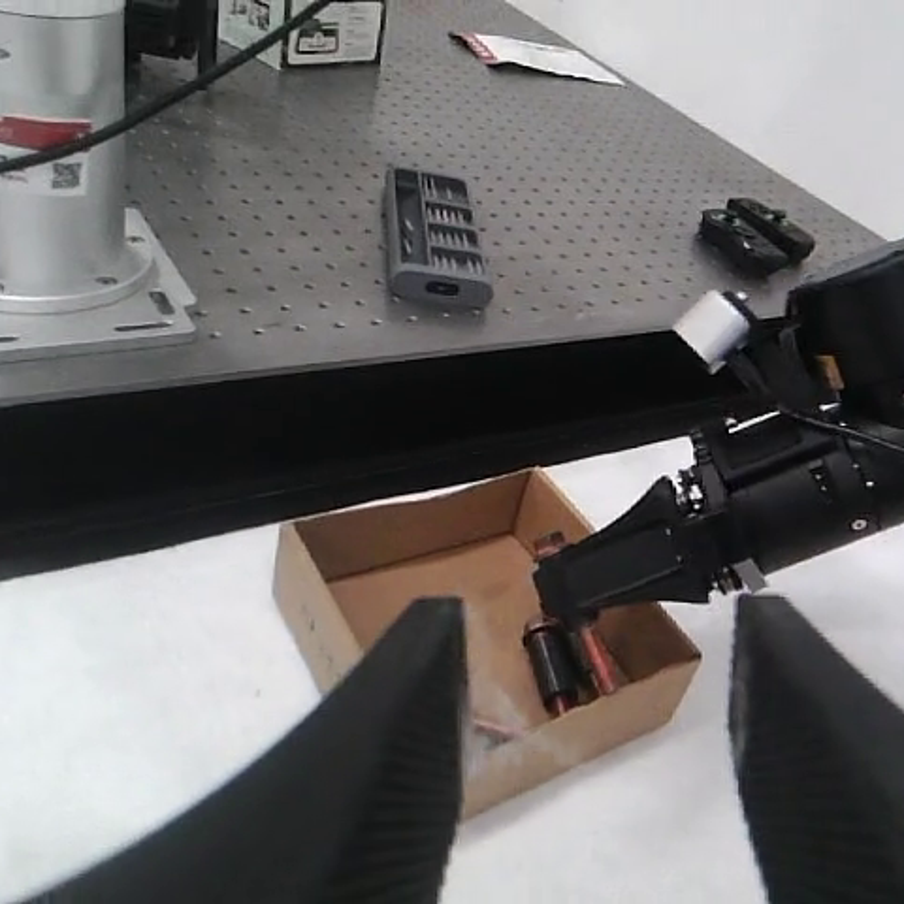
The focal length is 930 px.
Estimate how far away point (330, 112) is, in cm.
87.3
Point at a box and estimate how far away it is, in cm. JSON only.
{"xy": [353, 565], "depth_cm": 48.4}
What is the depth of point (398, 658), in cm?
9.7
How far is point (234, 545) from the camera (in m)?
0.489
